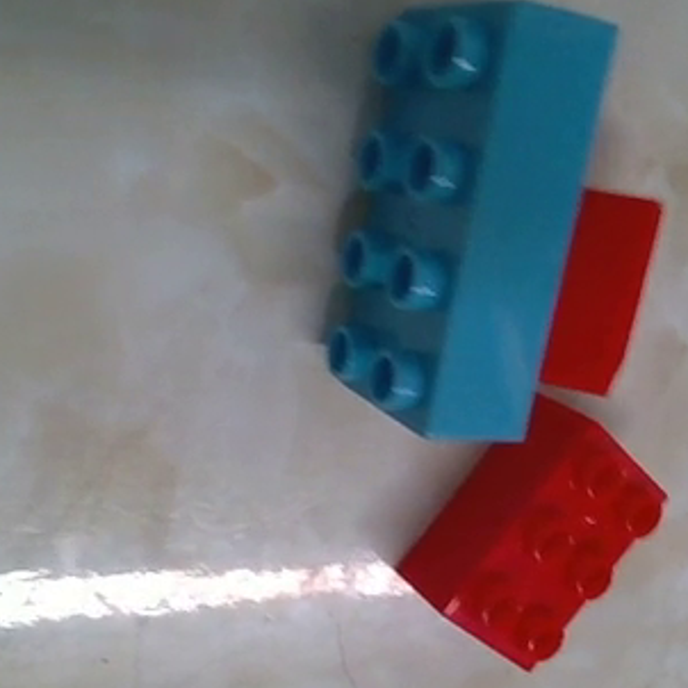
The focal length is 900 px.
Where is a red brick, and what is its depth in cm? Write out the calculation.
Pixel: (536, 531)
Endpoints: (461, 627), (612, 438)
Apparent size = √((612 - 461)² + (627 - 438)²) = 242 px
Physical size ≈ 4.7 cm
Distance = focal length · physical size / apparent size = 900 · 4.7 / 242 = 17.5 cm
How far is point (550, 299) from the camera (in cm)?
13.9
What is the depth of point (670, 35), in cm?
16.8
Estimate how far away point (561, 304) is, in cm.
14.3
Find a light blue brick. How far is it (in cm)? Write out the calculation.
Pixel: (479, 213)
Endpoints: (411, 429), (505, 0)
Apparent size = √((505 - 411)² + (429 - 0)²) = 439 px
Physical size ≈ 6.2 cm
Distance = focal length · physical size / apparent size = 900 · 6.2 / 439 = 12.7 cm
